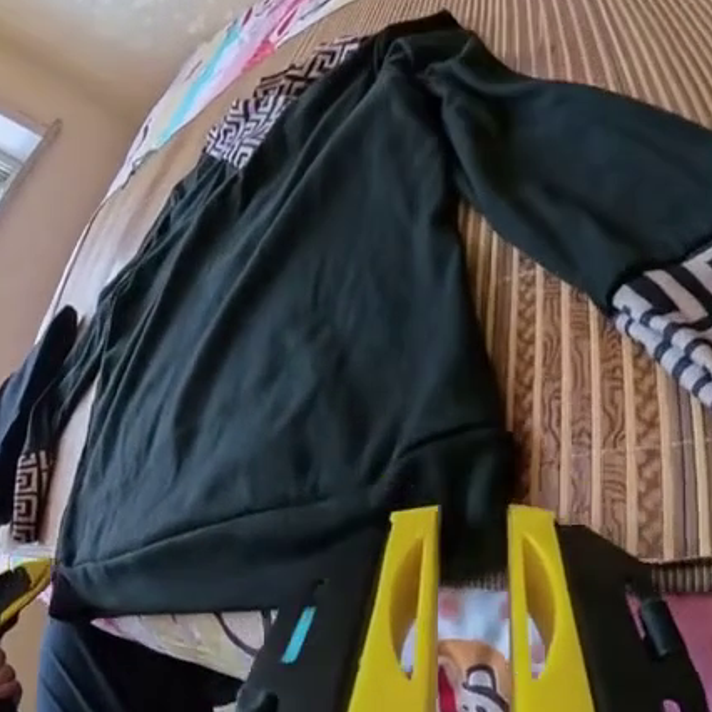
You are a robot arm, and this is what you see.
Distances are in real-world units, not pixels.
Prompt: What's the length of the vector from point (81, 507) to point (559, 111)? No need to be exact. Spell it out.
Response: Fifty-five centimetres.

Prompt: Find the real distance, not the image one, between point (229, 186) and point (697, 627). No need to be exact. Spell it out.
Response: Fifty-three centimetres.

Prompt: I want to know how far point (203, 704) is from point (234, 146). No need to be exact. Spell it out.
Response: Seventy-one centimetres.

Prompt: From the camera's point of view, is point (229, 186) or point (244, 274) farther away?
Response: Point (229, 186).

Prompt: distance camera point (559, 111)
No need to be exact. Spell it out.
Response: Twenty-eight centimetres.

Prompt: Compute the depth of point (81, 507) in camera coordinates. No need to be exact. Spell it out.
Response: Forty-six centimetres.

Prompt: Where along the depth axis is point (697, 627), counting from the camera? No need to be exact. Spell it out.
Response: Eleven centimetres.

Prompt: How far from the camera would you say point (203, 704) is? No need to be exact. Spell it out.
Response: Fifty centimetres.

